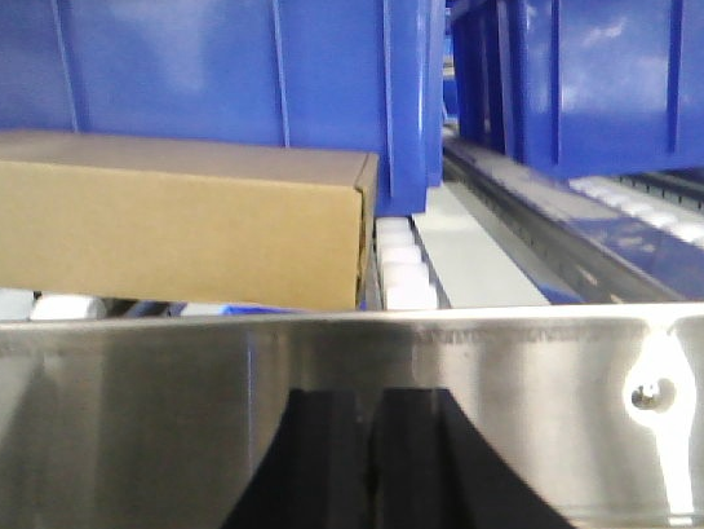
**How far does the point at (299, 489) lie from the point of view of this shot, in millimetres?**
85

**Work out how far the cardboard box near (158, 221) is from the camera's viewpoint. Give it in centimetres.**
27.3

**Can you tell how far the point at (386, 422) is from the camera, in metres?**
0.103

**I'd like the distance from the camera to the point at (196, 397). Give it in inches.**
7.8

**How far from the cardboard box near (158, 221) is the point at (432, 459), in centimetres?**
20.7

